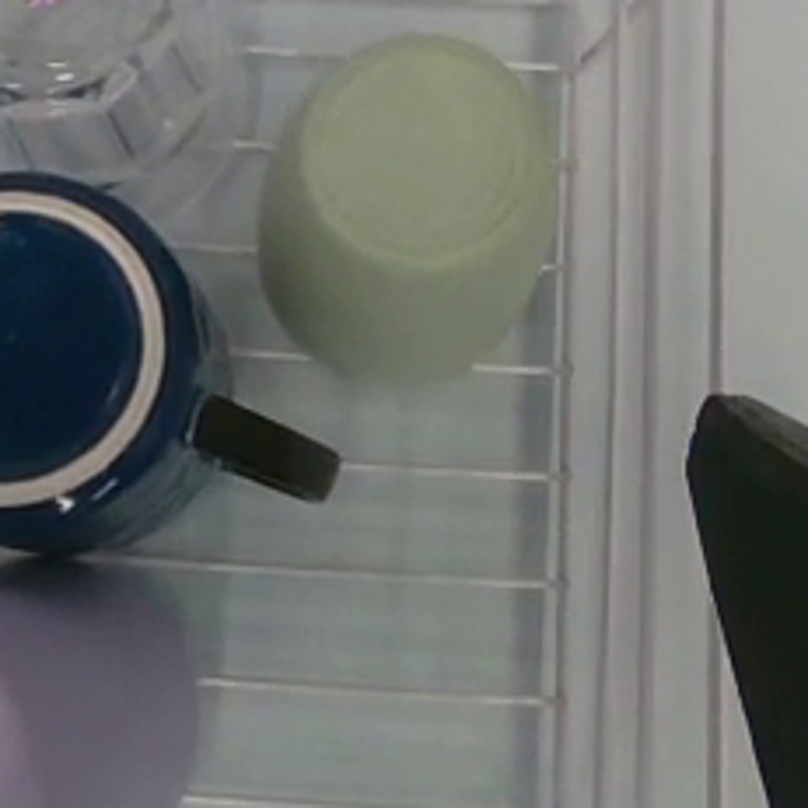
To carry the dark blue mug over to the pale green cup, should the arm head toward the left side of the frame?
No
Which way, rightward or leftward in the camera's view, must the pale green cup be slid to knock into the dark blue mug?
Leftward
